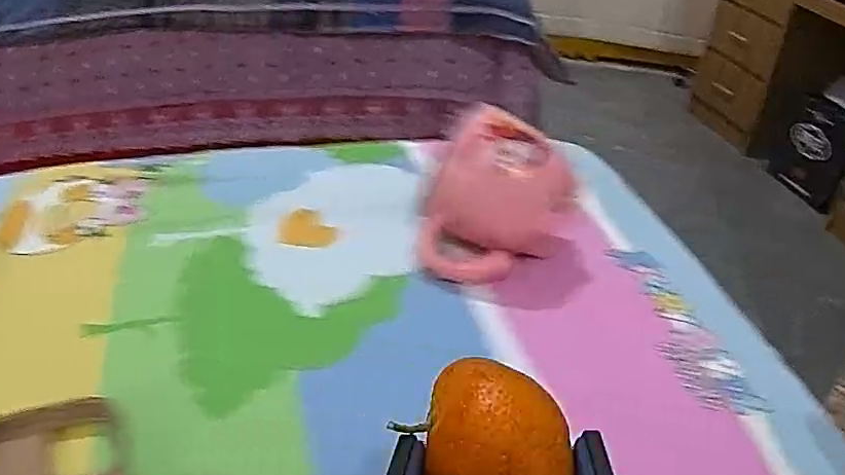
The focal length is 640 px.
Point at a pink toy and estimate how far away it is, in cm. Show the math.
Location: (505, 188)
Endpoints: (457, 281), (533, 128)
Size in pixels = √((533 − 457)² + (281 − 128)²) = 171 px
Actual size ≈ 9.4 cm
Distance from the camera = focal length × actual size / size in pixels = 640 × 9.4 / 171 = 35.2 cm
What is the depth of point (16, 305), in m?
0.270
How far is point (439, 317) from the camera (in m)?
0.324
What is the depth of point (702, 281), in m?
0.395
